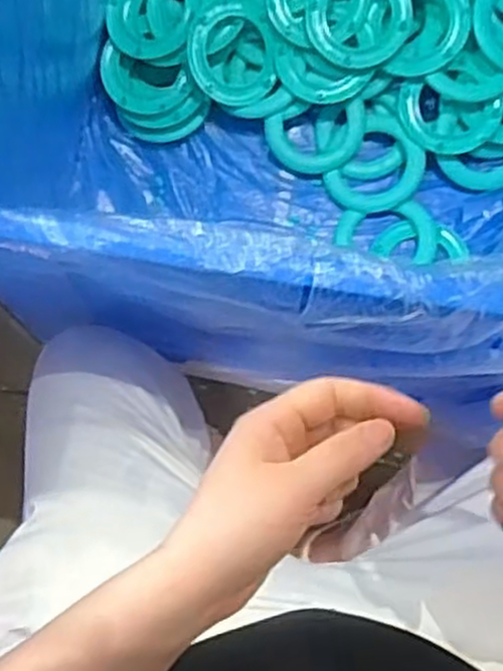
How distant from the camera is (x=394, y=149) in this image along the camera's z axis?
2.886 ft

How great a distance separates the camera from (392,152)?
2.884ft

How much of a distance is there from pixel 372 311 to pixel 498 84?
0.514m

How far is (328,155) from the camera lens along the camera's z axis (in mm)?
883

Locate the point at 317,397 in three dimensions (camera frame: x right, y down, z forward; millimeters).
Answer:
(30, 31, 366)

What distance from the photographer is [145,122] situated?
870 millimetres

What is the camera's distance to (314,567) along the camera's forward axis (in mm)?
518

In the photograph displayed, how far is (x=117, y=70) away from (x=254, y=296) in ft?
1.610

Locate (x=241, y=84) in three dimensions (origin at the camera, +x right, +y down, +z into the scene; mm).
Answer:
(-15, -269, 878)

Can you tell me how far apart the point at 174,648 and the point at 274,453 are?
0.097 m

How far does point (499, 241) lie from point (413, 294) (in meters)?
0.412

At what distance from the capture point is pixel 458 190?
877 millimetres

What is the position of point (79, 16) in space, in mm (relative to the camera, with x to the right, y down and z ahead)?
(-171, -308, 773)

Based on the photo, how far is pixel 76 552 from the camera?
486mm

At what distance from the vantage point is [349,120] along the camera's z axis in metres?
0.884

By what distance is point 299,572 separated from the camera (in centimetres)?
50.7

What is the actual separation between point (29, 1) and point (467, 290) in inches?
16.51

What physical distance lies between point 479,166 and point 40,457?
577mm
